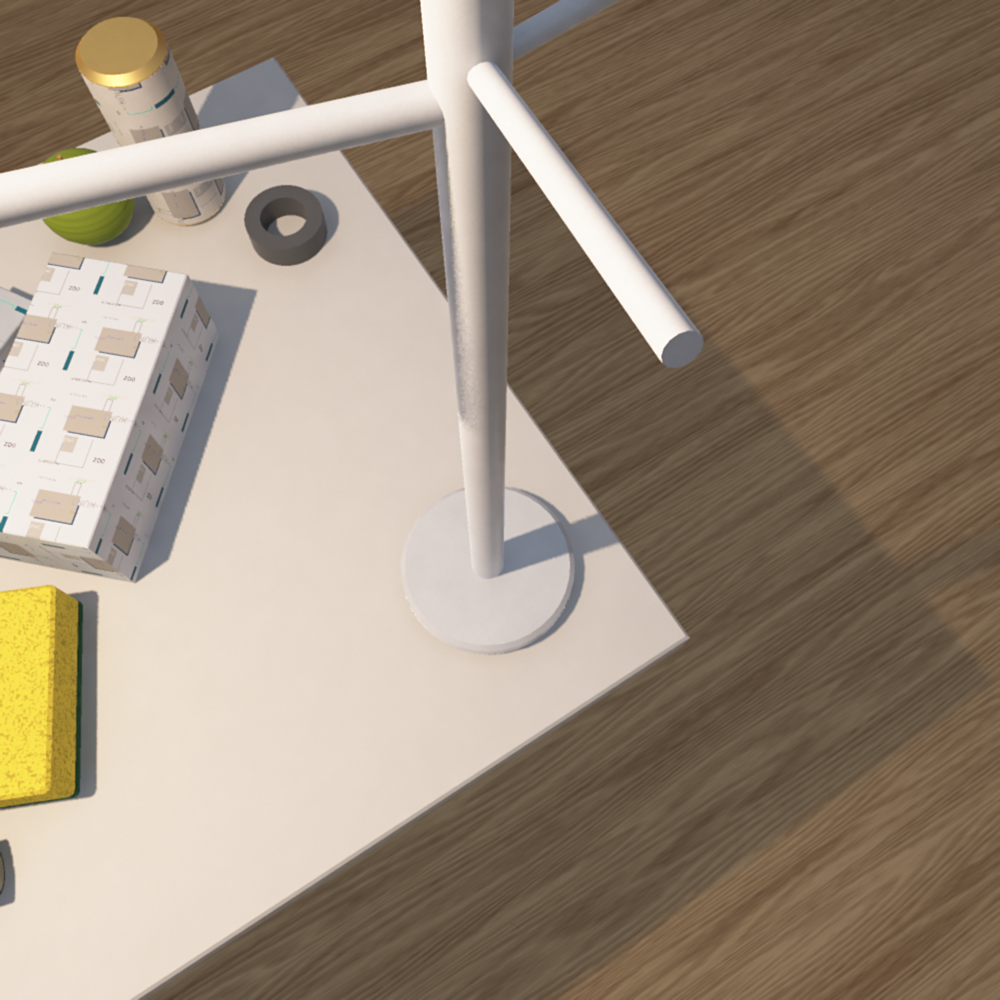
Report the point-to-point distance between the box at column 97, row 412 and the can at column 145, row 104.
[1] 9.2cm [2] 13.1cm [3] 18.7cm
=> 3
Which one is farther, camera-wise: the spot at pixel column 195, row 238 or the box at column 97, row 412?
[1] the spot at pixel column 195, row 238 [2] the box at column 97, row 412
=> 1
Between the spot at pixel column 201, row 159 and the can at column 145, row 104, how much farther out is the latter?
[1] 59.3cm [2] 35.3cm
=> 2
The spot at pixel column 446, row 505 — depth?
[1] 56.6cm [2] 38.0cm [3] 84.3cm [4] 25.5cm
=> 1
